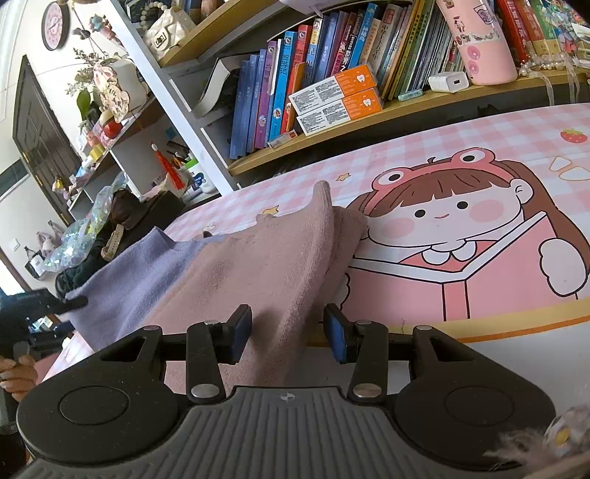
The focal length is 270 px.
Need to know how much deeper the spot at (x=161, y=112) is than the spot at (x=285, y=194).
approximately 377 millimeters

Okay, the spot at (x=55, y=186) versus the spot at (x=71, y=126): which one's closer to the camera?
the spot at (x=71, y=126)

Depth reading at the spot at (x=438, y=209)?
approximately 194 millimeters

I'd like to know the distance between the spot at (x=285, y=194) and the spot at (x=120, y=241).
approximately 463 millimeters

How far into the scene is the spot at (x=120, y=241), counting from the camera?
approximately 597 millimeters

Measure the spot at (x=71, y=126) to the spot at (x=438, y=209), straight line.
approximately 1692 millimeters

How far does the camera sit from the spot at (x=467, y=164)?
approximately 216 millimeters

